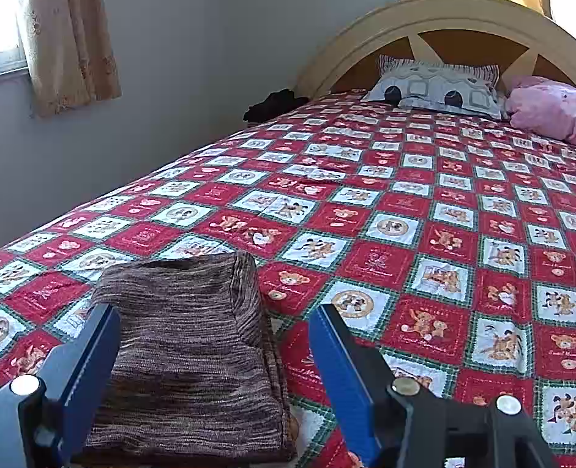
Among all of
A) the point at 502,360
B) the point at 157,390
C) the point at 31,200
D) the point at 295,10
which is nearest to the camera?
the point at 157,390

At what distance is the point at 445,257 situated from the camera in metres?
0.511

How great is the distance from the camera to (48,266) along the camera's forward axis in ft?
1.561

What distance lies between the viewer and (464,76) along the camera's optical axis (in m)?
1.402

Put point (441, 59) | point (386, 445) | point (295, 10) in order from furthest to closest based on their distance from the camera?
point (295, 10) → point (441, 59) → point (386, 445)

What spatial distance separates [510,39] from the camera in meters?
1.367

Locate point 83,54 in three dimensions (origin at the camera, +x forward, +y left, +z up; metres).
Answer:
(1.164, 0.760, 0.697)

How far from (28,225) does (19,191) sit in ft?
0.486

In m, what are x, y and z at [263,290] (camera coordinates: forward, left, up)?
(0.462, 0.029, -0.070)

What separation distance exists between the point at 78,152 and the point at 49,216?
0.979ft

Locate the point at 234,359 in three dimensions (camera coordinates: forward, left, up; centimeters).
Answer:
(31.9, 4.4, -11.2)

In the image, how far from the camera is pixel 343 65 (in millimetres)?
1813

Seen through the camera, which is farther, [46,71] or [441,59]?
[441,59]

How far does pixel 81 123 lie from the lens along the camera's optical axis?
1354mm

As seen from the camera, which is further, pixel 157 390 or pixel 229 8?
pixel 229 8

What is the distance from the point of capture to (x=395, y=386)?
8.3 centimetres

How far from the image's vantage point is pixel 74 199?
1.412 meters

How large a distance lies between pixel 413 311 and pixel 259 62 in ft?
6.538

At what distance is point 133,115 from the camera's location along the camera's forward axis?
1.599 metres

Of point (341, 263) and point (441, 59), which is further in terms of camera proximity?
point (441, 59)

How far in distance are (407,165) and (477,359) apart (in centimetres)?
59.9

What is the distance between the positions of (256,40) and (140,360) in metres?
2.111

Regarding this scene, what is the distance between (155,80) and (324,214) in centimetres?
144.6
